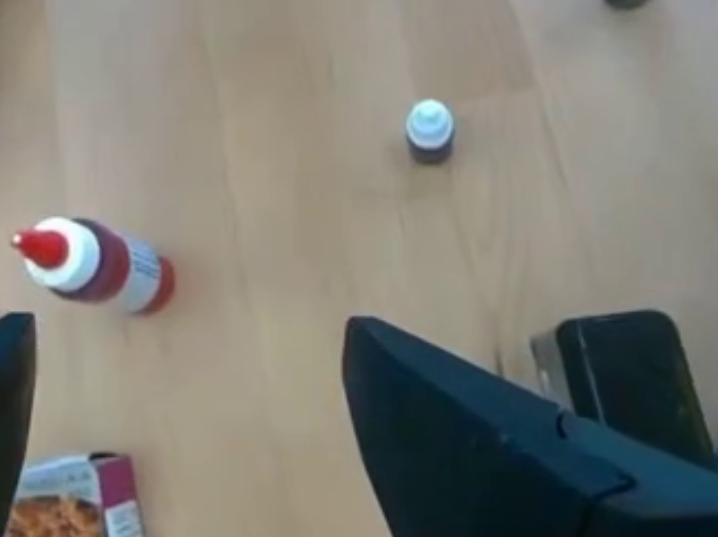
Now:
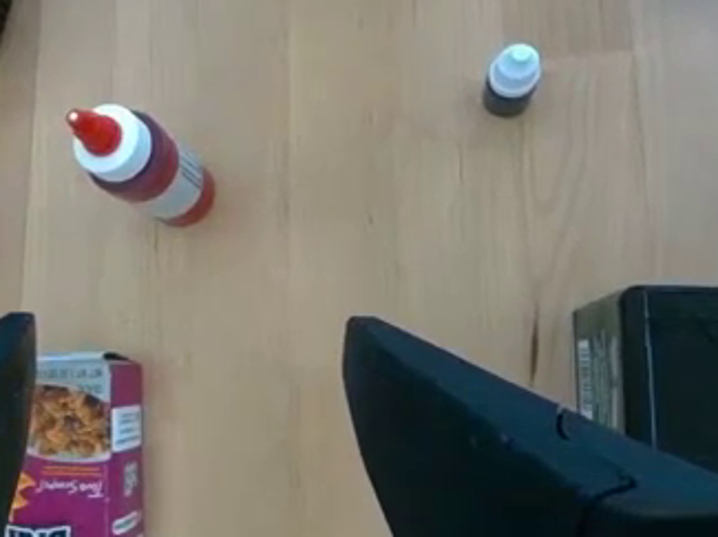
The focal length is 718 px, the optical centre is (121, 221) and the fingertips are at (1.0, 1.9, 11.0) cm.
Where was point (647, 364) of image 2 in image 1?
[593, 391]
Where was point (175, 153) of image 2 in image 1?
[126, 251]
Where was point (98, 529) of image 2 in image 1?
out of view
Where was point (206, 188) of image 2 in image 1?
[165, 275]
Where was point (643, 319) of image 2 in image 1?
[581, 350]
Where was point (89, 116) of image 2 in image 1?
[33, 234]
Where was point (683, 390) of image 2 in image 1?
[630, 413]
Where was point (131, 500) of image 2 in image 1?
out of view
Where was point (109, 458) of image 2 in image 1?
out of view
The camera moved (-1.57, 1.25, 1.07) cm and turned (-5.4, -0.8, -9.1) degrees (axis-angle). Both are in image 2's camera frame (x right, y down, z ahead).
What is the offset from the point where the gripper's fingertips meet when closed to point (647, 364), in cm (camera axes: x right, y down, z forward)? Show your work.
Match in image 1: (593, 391)
Lens distortion: small
Without the rotation = (593, 391) rotated by (5.4, 0.8, 9.1) degrees = (569, 394)
Disparity in x = 569 − 647 = -78 px
Pixels from centre = 569 − 121 = 448 px
Depth = (focal length × move right − pixels from centre × move ahead) ÷ disparity = (718 × (-1.57) − 448 × 1.07) ÷ (-78) = (-1127.26 − 479.36) ÷ (-78) = -1606.62 ÷ (-78) = 20.6 cm
Right of the camera ≈ 15.3 cm
Down from the camera ≈ 4.2 cm
From the fingertips = (right, down, depth) − fingertips = (15.3, 4.2, 20.6) − (1.0, 1.9, 11.0) = (14.3, 2.3, 9.6) cm
Between the fingers? no
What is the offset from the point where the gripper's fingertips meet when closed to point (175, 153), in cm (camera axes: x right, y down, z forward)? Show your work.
Match in image 1: (126, 251)
Lens distortion: small
Without the rotation = (126, 251) rotated by (5.4, 0.8, 9.1) degrees = (137, 185)
Disparity in x = 137 − 175 = -38 px
Pixels from centre = 137 − 121 = 16 px
Depth = (focal length × move right − pixels from centre × move ahead) ÷ disparity = (718 × (-1.57) − 16 × 1.07) ÷ (-38) = (-1127.26 − 17.12) ÷ (-38) = -1144.38 ÷ (-38) = 30.1 cm
Right of the camera = (x − centre x) × depth ÷ focal length = (175 − 121) × 30.1 ÷ 718 = 2.3 cm
Down from the camera = (y − centre y) × depth ÷ focal length = (153 − 221) × 30.1 ÷ 718 = -2.9 cm
From the fingertips = (right, down, depth) − fingertips = (2.3, -2.9, 30.1) − (1.0, 1.9, 11.0) = (1.3, -4.8, 19.1) cm
Between the fingers? no
